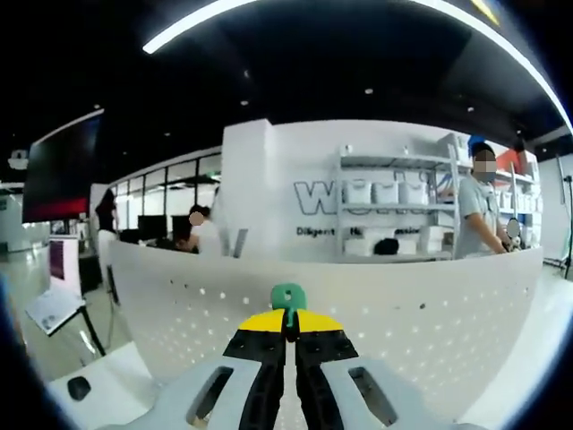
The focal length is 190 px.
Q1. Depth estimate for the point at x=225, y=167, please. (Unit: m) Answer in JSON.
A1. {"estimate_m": 2.611}

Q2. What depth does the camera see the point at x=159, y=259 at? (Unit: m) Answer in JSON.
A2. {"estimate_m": 0.185}

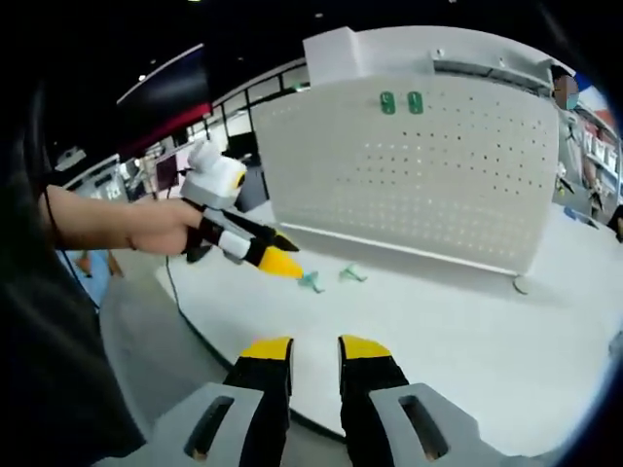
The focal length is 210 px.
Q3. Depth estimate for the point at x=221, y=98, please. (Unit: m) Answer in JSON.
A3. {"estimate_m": 4.018}

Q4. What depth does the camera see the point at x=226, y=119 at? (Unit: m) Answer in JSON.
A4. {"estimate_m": 4.364}

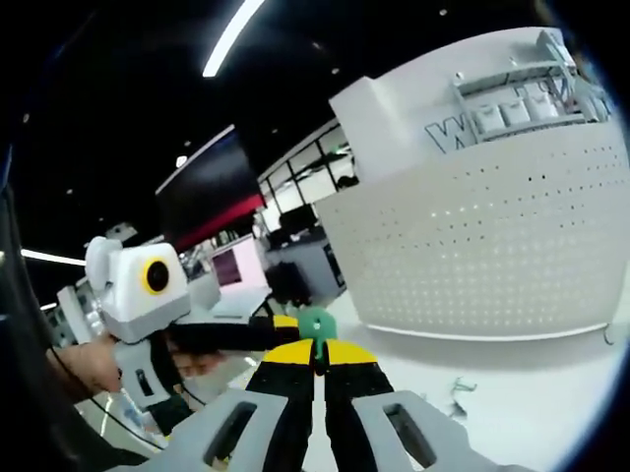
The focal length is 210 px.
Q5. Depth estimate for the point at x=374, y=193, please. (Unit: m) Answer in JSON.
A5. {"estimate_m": 0.375}

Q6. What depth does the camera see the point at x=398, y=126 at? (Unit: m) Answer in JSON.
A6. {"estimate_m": 2.237}

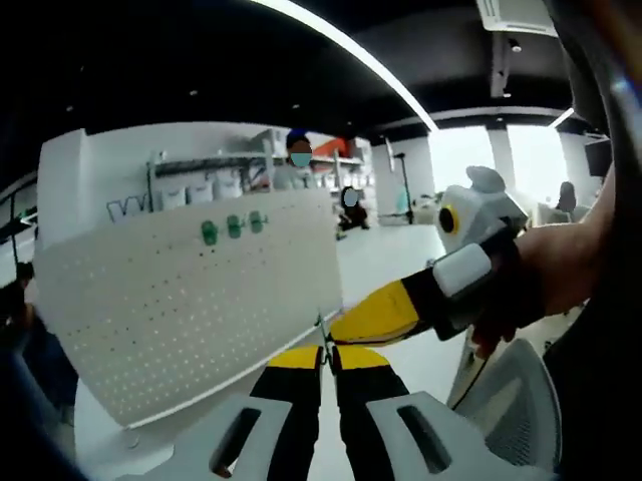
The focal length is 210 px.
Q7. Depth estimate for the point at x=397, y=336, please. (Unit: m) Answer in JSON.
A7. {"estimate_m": 0.102}

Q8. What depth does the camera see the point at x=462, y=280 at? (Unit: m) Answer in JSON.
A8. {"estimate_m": 0.090}

